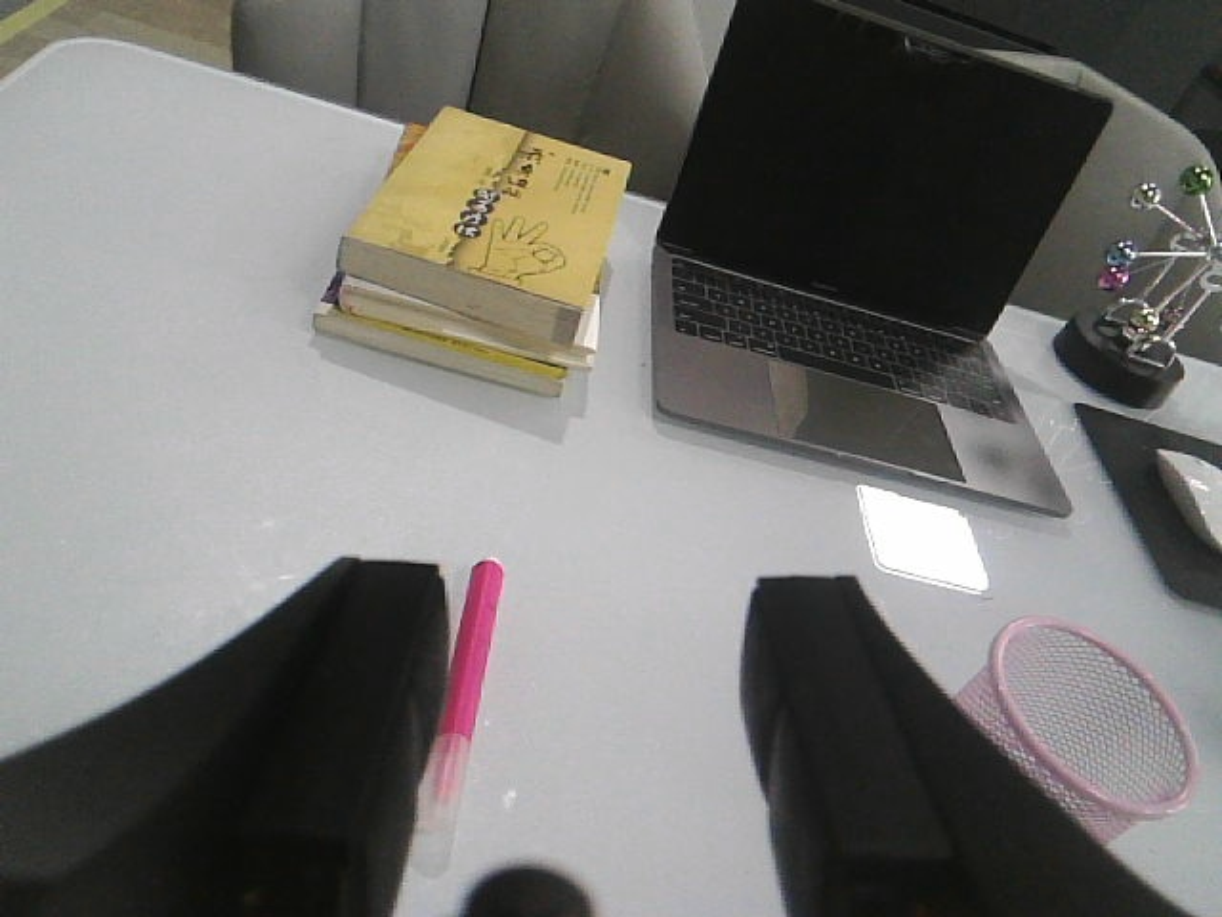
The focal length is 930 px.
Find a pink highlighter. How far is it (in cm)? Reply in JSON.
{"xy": [440, 797], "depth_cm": 36.9}
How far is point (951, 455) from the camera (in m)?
0.653
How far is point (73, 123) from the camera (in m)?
0.640
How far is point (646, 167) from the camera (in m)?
1.011
